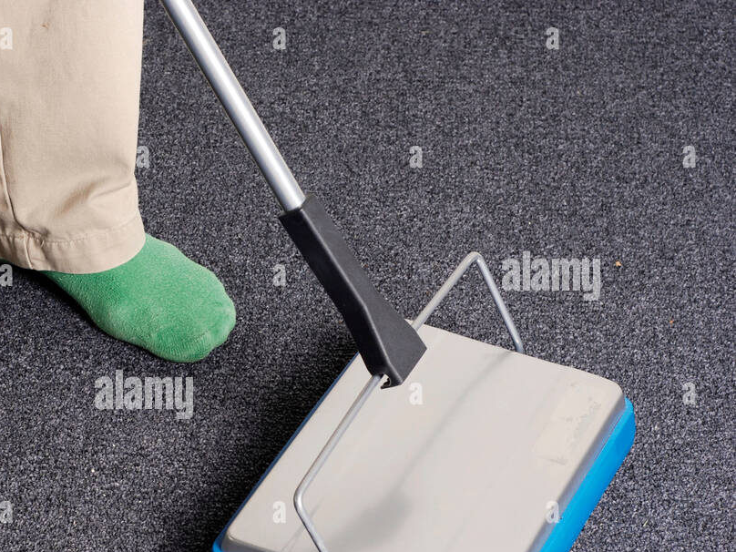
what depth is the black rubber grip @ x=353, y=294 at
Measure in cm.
105.6 centimetres

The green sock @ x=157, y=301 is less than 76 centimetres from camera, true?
no

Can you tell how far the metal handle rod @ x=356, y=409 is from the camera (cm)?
105.6 centimetres

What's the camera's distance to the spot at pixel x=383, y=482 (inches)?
44.5 inches

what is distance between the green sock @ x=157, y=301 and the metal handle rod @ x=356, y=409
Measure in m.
0.274 metres

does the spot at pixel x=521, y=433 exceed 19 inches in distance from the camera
yes

